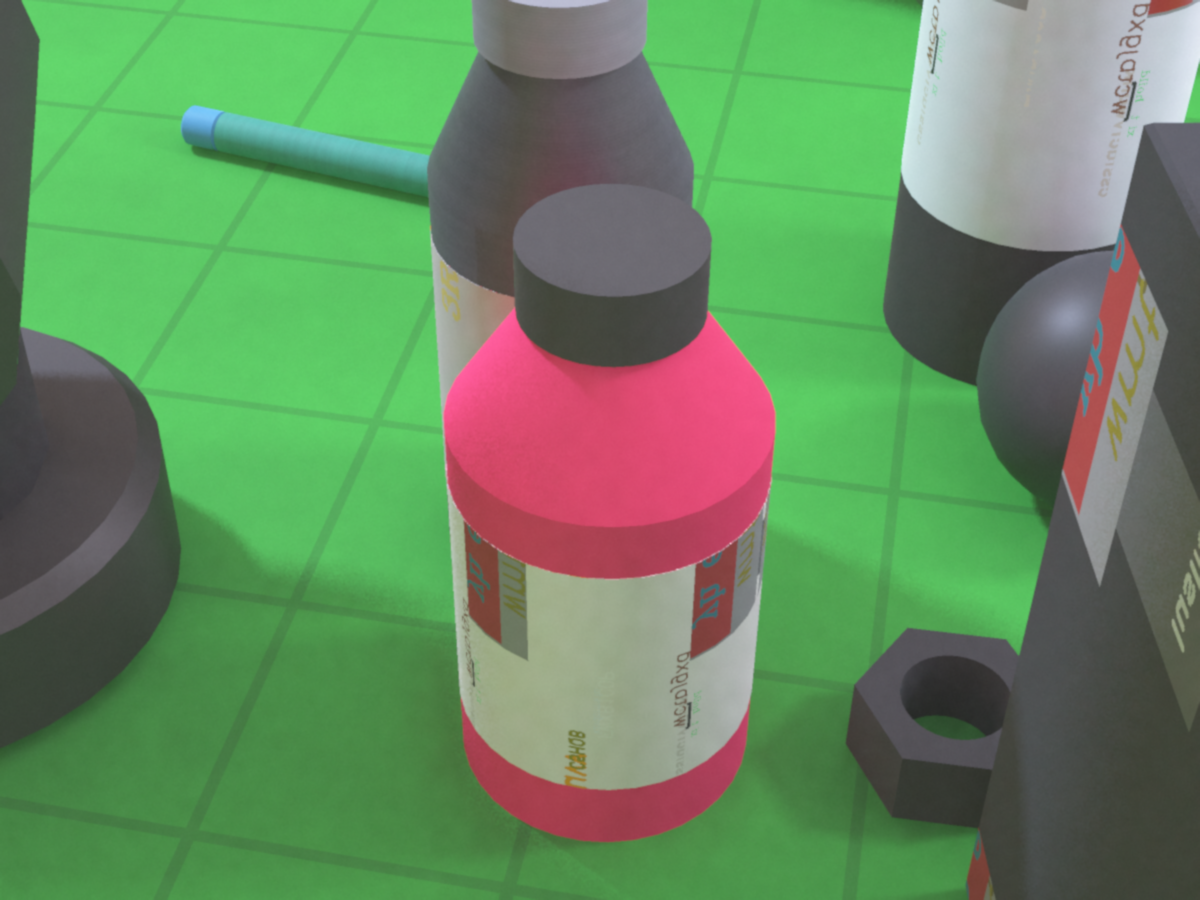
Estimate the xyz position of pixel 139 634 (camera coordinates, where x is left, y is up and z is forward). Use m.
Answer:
(0.090, -0.036, 0.353)

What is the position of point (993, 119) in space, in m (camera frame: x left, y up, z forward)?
(-0.083, 0.070, 0.383)

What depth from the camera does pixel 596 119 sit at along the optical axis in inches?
12.12

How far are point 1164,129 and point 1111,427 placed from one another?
39 millimetres

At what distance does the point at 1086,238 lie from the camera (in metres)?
0.397

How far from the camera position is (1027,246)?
15.69 inches

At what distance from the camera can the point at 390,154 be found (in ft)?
1.580

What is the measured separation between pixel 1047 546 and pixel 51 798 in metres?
0.186

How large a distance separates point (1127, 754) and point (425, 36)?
383 mm

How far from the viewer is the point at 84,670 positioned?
341 millimetres

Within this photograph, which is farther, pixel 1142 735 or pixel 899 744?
pixel 899 744

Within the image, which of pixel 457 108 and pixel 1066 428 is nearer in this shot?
pixel 457 108

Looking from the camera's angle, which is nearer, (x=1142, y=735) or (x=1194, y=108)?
(x=1142, y=735)

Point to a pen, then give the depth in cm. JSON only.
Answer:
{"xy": [306, 150], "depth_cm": 48.7}

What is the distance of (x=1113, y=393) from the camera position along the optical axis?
23.2 cm

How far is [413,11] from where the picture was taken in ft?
1.853

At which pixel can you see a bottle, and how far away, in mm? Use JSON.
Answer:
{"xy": [608, 524], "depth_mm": 275}

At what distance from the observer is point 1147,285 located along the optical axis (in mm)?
218

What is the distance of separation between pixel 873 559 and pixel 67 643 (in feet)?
0.536
